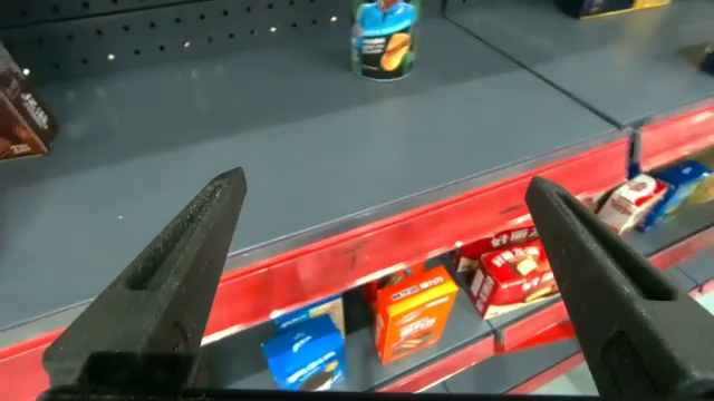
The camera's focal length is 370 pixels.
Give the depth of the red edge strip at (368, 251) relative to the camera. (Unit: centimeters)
Somewhere near 25.0 centimeters.
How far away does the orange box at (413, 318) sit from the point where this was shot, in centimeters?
Estimated at 45.1 centimeters.
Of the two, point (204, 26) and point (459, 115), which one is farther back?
Point (204, 26) is more distant.
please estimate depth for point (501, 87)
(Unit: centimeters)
Its depth is about 36.6 centimeters.
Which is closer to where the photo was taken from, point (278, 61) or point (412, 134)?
Point (412, 134) is in front.
